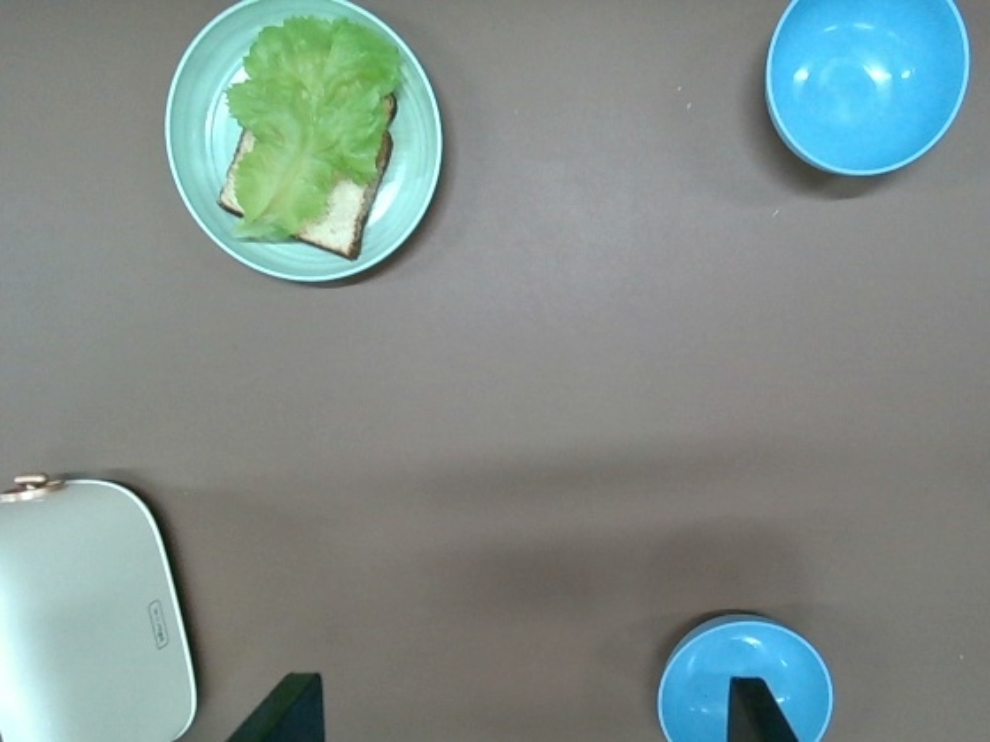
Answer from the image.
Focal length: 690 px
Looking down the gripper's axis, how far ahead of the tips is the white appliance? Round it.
29 centimeters
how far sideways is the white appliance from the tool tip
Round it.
left 31 centimeters
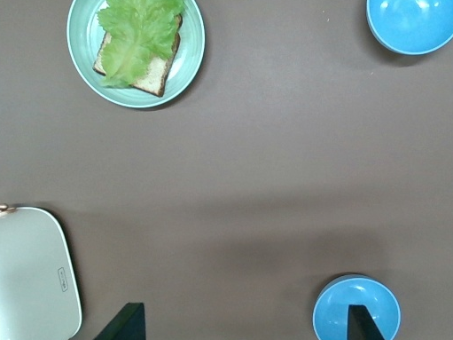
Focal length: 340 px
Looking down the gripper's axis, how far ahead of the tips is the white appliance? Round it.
28 centimeters
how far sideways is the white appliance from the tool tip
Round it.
left 31 centimeters
